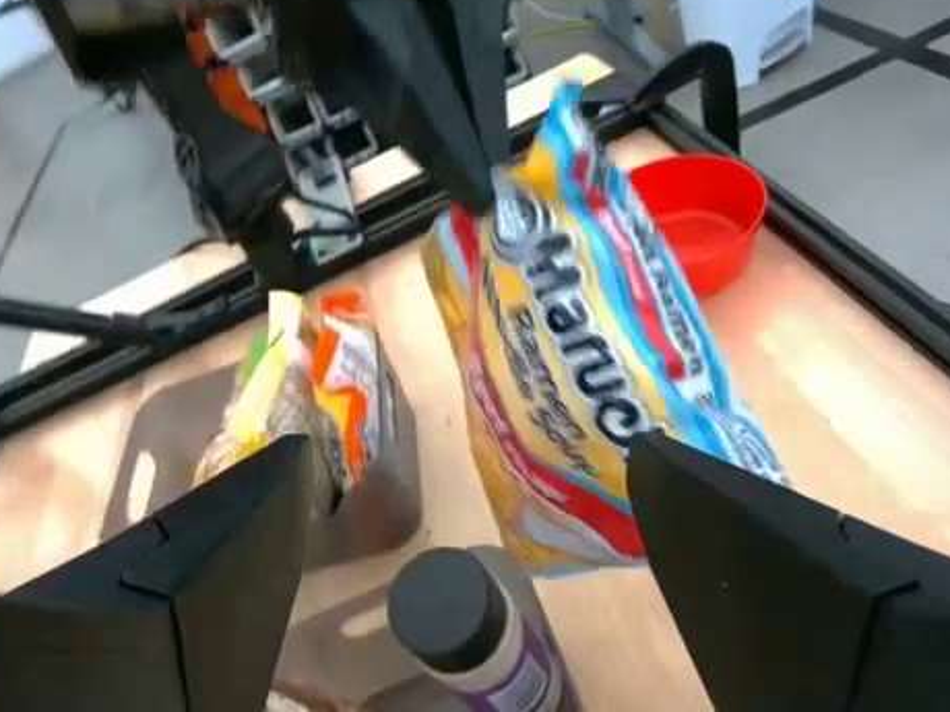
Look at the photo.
With respect to the gripper tips, the lateral displacement of the bag seen at (x=608, y=362) is 0.034 m to the right.
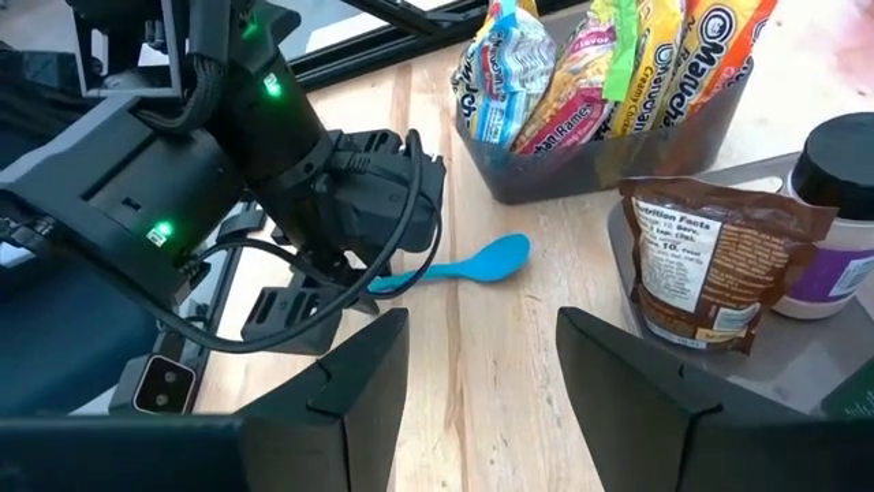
With respect to the gripper tips, the lateral displacement of the brown pouch seen at (x=697, y=267) is 0.112 m to the right.
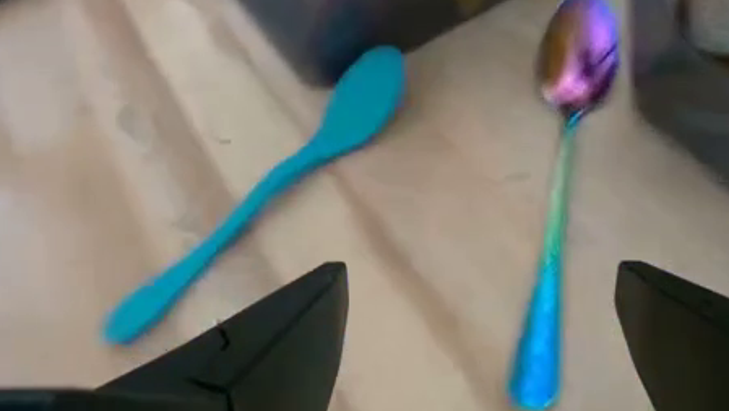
With respect to the gripper tips, the lateral displacement of the iridescent spoon seen at (x=557, y=205) is 0.042 m to the right.
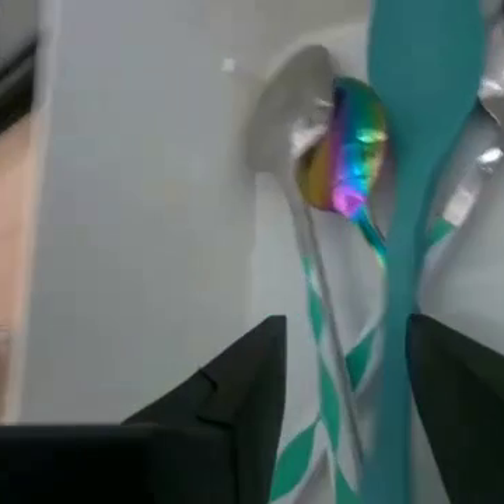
With respect to the gripper tips, the lateral displacement of the teal spoon seen at (x=420, y=167) is 0.022 m to the right.
